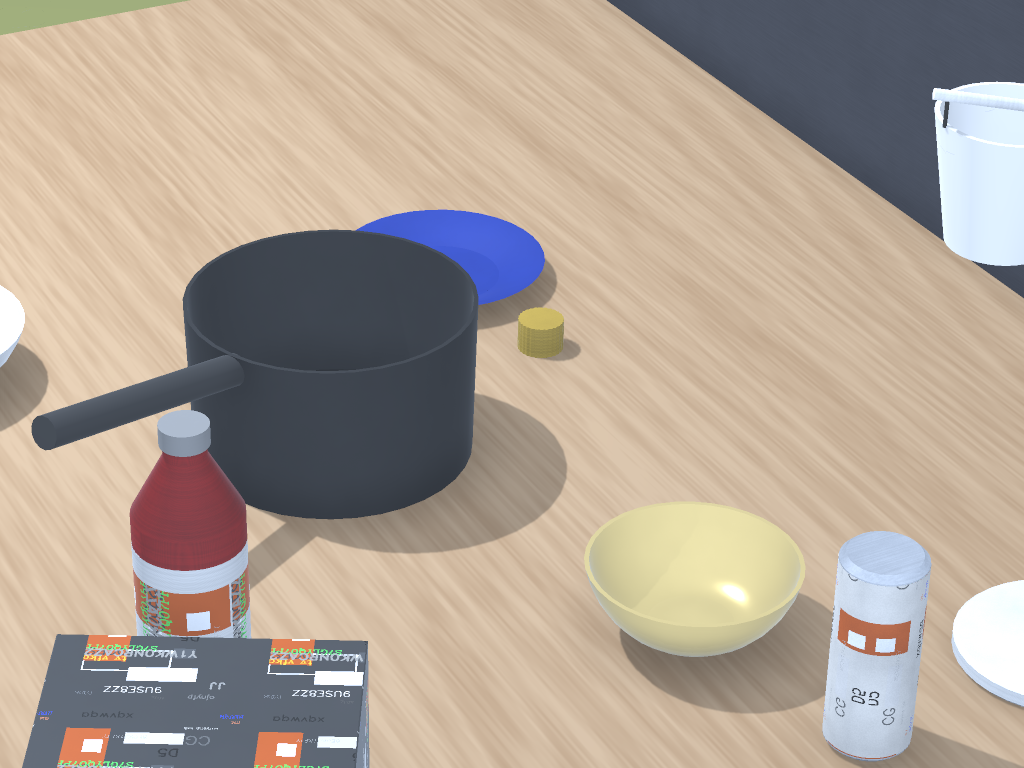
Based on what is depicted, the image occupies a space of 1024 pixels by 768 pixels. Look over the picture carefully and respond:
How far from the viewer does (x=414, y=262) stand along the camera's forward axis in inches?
76.82

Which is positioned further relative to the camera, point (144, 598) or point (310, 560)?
point (310, 560)

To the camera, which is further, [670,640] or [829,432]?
[829,432]

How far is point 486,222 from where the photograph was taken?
2.19 m

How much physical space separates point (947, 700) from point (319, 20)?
1113 millimetres

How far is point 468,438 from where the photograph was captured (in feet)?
6.25

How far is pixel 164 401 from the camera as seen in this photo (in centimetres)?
175.0

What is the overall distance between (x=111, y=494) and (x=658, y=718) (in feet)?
1.41

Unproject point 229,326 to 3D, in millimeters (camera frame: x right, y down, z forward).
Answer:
(-199, -41, 1953)

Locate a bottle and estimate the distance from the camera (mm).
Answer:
(189, 540), 1583 mm

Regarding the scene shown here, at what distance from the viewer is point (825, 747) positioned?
5.413 feet

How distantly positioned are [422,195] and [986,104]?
800 mm

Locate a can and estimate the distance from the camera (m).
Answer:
(876,645), 1.591 m

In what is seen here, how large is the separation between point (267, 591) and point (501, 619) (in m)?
0.15

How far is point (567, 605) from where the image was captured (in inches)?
69.70

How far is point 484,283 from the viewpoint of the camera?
212.7 cm

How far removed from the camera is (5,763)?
5.327 feet

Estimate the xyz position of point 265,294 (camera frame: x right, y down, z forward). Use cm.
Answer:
(-17.5, -6.4, 196.5)
